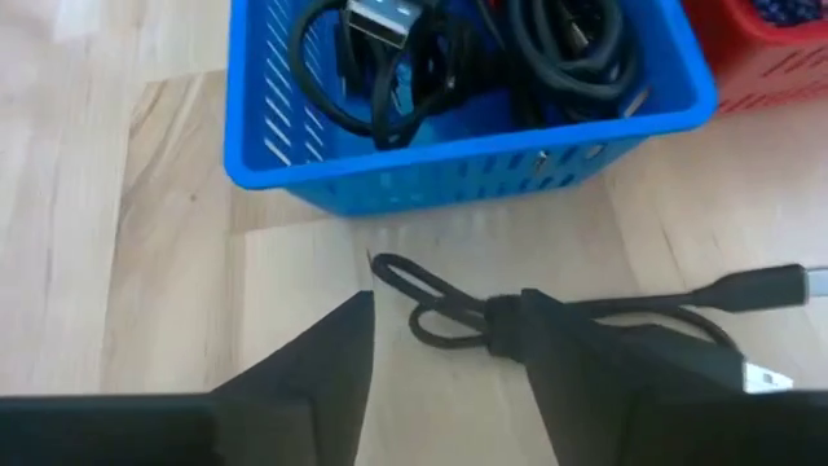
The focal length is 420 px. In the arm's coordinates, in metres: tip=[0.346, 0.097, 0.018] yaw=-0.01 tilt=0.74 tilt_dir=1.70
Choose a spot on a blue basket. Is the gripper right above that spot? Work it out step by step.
Blue basket: at (472, 159)
Spot straight below the gripper: (453, 324)
Error right in the image ≈ 0.006 m
Error up in the image ≈ 0.028 m
Image right, in the arm's axes = (cos(yaw), sin(yaw)) = (cos(-0.01), sin(-0.01)) = (1.000, -0.010)
Image up, in the arm's axes = (-sin(yaw), cos(yaw)) = (0.010, 1.000)
Move = error right × image right + error up × image up = 0.006 × (1.000, -0.010) + 0.028 × (0.010, 1.000) = (0.006, 0.028) m
Goal = tip + move = (0.346, 0.097) + (0.006, 0.028) = (0.352, 0.125) m
Distance to move = √(0.006² + 0.028²) = 0.029 m
Lined up (within 0.02 m)? 0.029 ≥ 0.02, so no
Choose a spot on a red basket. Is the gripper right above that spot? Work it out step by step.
Red basket: at (766, 58)
Spot straight below the gripper: (453, 324)
Error right in the image ≈ 0.081 m
Error up in the image ≈ 0.058 m
Image right, in the arm's axes = (cos(yaw), sin(yaw)) = (cos(-0.01), sin(-0.01)) = (1.000, -0.010)
Image up, in the arm's axes = (-sin(yaw), cos(yaw)) = (0.010, 1.000)
Move = error right × image right + error up × image up = 0.081 × (1.000, -0.010) + 0.058 × (0.010, 1.000) = (0.082, 0.057) m
Goal = tip + move = (0.346, 0.097) + (0.082, 0.057) = (0.428, 0.154) m
Distance to move = √(0.082² + 0.057²) = 0.100 m
Lined up (within 0.02 m)? 0.100 ≥ 0.02, so no
